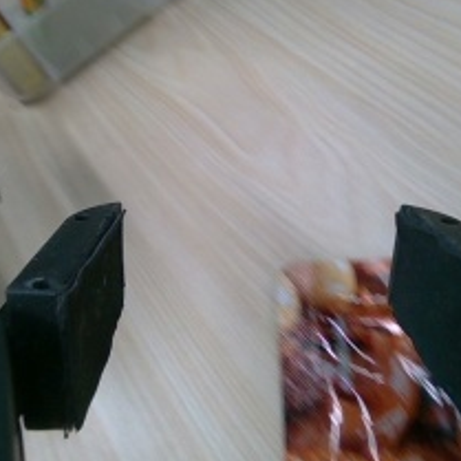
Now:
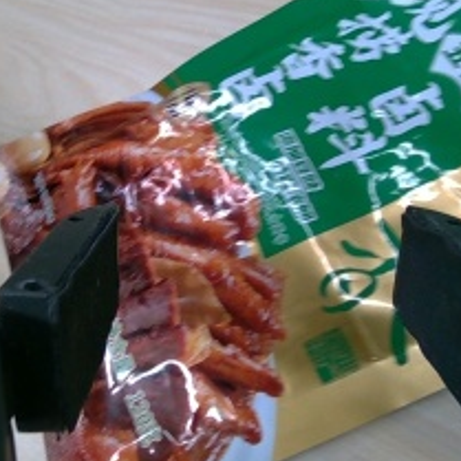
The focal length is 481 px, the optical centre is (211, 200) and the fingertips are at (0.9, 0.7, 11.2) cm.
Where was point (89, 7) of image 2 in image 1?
[420, 120]
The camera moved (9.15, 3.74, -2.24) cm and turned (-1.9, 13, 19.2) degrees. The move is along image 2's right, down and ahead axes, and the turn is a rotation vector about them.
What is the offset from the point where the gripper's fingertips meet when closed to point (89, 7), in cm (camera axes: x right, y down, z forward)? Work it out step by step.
Match in image 1: (420, 120)
Lens distortion: small
Without the rotation = (420, 120) rotated by (1.9, -13, -19.2) degrees = (265, 66)
Disparity in x = 265 - 89 = 176 px
Pixels from centre = 265 - 211 = 54 px
Depth = (focal length * move right - pixels from centre * move ahead) / disparity = (481 * 9.15 - 54 * (-2.24)) / 176 = (4401.15 - (-120.96)) / 176 = 4522.11 / 176 = 25.7 cm
Right of the camera = (x - centre x) * depth / focal length = (89 - 211) * 25.7 / 481 = -6.5 cm
Down from the camera = (y - centre y) * depth / focal length = (7 - 200) * 25.7 / 481 = -10.3 cm
Offset = (right, down, depth) - fingertips = (-6.5, -10.3, 25.7) - (0.9, 0.7, 11.2) = (-7.4, -11.0, 14.5) cm
Would closing now pinch that exact spot? no
